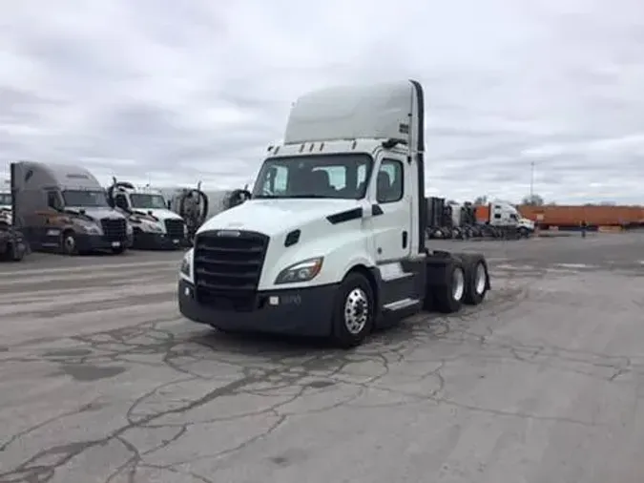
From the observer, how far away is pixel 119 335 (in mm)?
9148

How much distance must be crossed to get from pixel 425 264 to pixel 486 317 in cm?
134

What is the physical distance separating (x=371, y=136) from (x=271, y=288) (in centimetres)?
314

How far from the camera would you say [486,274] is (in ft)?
44.3

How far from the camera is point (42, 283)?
15.9 metres

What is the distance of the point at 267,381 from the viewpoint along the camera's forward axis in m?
6.83

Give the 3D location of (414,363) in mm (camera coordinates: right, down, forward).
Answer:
(1029, 1352, 7758)

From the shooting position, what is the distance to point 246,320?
26.7ft

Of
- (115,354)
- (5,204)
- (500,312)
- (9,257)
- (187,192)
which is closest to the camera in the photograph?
(115,354)

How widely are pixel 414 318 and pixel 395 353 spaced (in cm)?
286

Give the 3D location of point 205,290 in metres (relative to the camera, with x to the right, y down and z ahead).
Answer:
(-1.41, 0.59, 8.44)

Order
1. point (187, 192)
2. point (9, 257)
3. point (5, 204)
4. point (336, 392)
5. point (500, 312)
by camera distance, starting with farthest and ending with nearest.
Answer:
1. point (187, 192)
2. point (5, 204)
3. point (9, 257)
4. point (500, 312)
5. point (336, 392)

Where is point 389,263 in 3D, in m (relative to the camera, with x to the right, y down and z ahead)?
(0.93, 0.31, 9.53)

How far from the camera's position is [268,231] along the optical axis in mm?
8070

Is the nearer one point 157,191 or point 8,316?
point 8,316

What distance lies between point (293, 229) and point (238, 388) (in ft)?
7.34

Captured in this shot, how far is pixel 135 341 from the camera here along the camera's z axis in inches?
346

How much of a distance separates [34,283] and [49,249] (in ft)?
39.0

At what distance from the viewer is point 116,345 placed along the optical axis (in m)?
8.51

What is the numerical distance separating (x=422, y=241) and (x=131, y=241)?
2151 cm

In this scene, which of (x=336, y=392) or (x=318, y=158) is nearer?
(x=336, y=392)

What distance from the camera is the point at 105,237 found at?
85.9 ft

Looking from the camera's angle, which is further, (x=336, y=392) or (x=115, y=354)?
(x=115, y=354)
